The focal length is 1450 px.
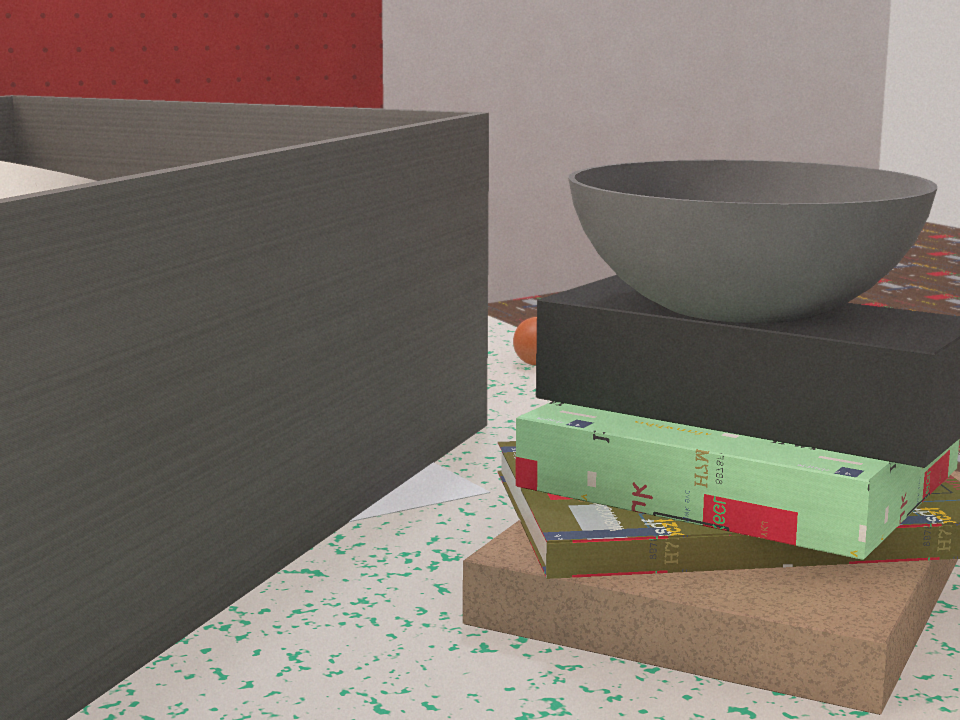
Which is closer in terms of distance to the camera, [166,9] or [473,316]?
[473,316]

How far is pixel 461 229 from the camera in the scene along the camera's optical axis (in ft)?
3.123

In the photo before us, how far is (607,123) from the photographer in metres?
4.830

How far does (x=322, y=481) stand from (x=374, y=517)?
0.057 meters

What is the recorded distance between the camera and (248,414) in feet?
2.370

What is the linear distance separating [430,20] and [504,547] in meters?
3.758

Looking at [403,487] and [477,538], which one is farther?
[403,487]

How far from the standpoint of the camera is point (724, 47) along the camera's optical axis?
16.777ft

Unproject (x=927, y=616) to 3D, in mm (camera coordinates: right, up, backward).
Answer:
(218, -125, -706)

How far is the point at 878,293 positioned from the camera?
4837mm

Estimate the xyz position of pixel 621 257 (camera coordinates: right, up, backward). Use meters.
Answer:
(0.067, 0.049, -0.690)

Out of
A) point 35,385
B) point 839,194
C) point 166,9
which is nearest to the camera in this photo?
point 35,385

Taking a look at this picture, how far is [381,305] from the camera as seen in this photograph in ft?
2.793

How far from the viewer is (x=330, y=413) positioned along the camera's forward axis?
80.4 cm

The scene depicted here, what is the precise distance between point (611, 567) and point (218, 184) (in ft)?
0.840

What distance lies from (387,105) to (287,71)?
109.62 inches

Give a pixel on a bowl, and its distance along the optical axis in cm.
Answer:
(750, 240), 64.4 cm

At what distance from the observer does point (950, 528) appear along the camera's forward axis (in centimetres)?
69.4
